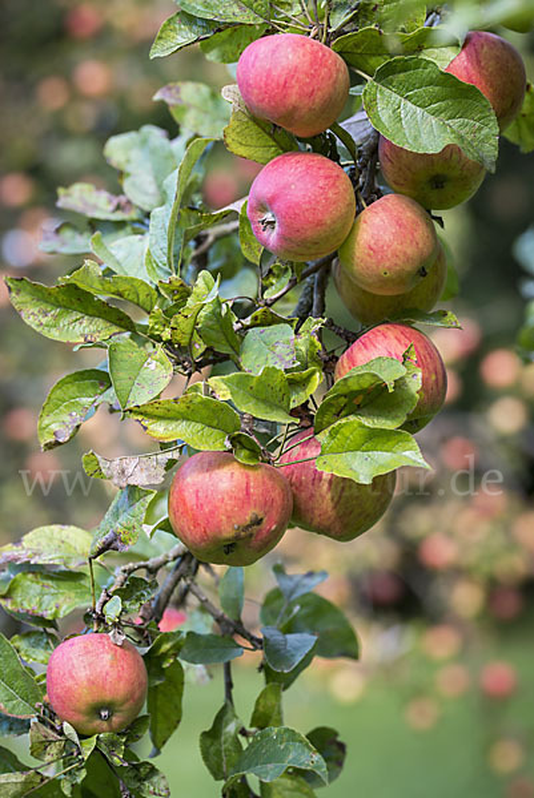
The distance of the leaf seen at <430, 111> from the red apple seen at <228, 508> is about twenty-six centimetres.
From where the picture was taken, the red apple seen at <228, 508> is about seventy centimetres away.
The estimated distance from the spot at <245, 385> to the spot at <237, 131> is seventeen centimetres.
